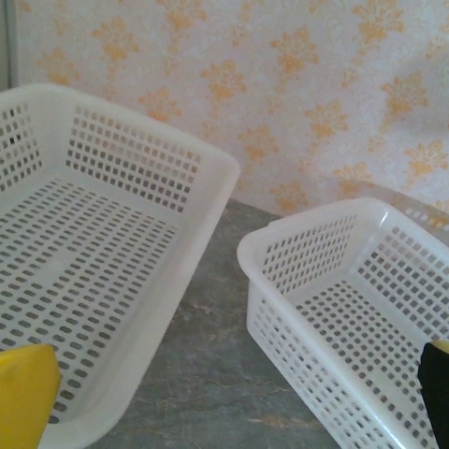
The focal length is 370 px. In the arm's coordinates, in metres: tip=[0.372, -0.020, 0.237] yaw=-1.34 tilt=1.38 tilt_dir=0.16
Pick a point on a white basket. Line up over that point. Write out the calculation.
White basket: pixel (354, 285)
Spot straight below the gripper: below the image
Error right in the image ≈ 0.236 m
Error up in the image ≈ 0.282 m
Image right, in the arm's axes = (cos(yaw), sin(yaw)) = (cos(-1.34), sin(-1.34)) = (0.229, -0.973)
Image up, in the arm's axes = (-sin(yaw), cos(yaw)) = (0.973, 0.229)
Move = error right · image right + error up · image up = 0.236 · (0.229, -0.973) + 0.282 · (0.973, 0.229) = (0.328, -0.165) m
New position = tip + move = (0.372, -0.020) + (0.328, -0.165) = (0.700, -0.185) m
Distance to move = √(0.328² + (-0.165)²) = 0.367 m
Lined up already (within 0.02 m)? 0.367 ≥ 0.02, so no
